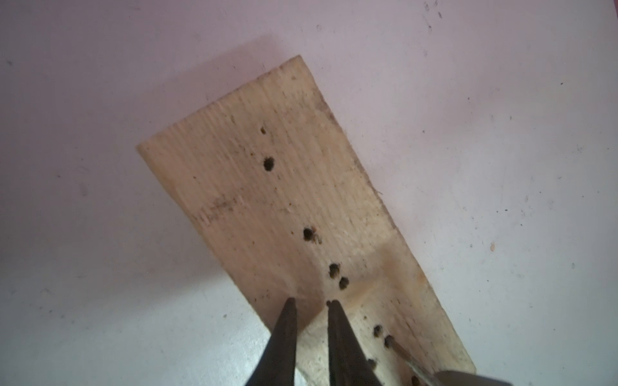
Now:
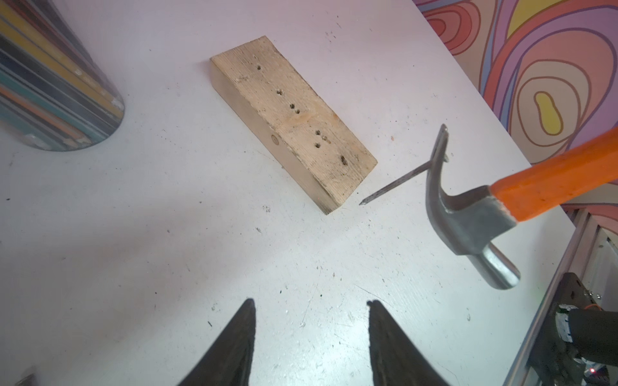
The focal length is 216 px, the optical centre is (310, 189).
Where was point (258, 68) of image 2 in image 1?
[267, 166]
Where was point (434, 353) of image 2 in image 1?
out of view
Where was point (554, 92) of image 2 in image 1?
out of view
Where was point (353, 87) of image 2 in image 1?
[452, 141]
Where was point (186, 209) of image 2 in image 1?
out of view
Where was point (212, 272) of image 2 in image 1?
out of view
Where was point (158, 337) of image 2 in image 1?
out of view
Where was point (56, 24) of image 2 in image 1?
out of view
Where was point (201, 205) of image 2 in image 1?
out of view
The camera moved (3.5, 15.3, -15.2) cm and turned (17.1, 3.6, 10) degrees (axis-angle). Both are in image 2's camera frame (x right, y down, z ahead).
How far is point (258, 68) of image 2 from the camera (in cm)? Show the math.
Same point in image 1: (267, 166)
Lens distortion: small, but non-square pixels can throw off triangulation
Estimated depth ≈ 24.9 cm
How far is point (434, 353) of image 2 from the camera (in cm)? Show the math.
Same point in image 1: out of view, so can't triangulate
Estimated depth ≈ 24.5 cm
